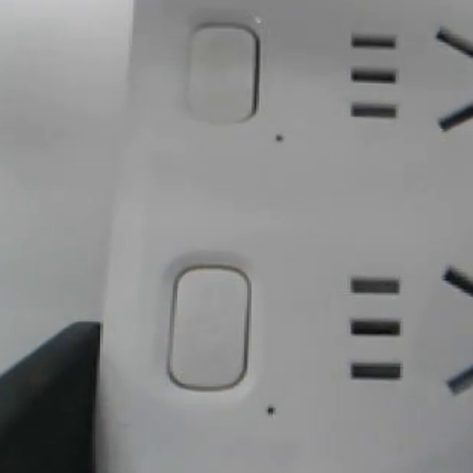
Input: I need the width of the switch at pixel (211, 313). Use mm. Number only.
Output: 11
